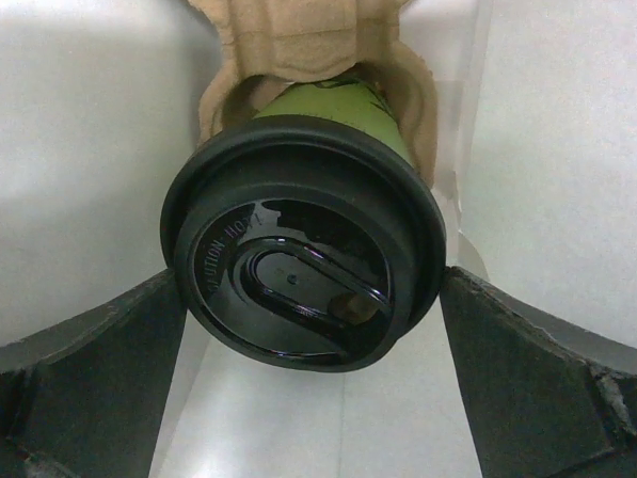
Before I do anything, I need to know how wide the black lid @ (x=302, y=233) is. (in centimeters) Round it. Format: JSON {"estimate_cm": 8}
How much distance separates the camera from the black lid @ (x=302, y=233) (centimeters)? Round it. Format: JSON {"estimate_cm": 13}
